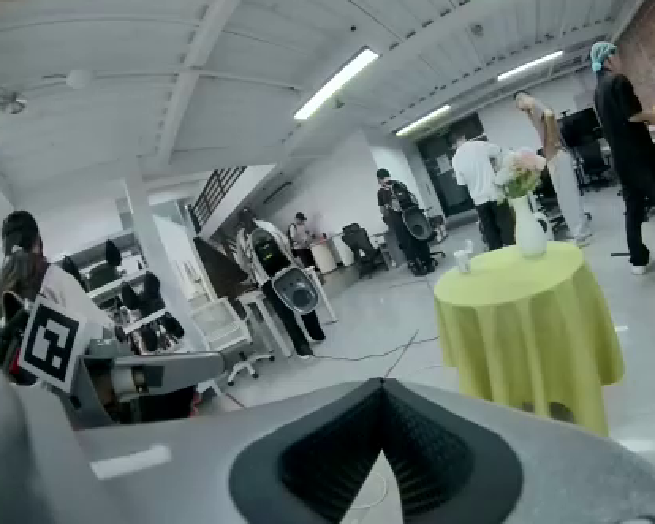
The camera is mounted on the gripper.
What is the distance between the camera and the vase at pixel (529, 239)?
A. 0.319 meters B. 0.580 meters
B. 0.580 meters
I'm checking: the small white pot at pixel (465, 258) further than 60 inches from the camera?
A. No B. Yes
A. No
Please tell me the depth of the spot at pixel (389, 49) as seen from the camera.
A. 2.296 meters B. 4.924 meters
A. 2.296 meters
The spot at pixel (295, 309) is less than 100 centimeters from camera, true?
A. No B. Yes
A. No
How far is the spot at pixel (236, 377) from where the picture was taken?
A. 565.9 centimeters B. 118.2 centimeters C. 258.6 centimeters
C. 258.6 centimeters
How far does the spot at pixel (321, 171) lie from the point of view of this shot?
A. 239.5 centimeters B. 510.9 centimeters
B. 510.9 centimeters
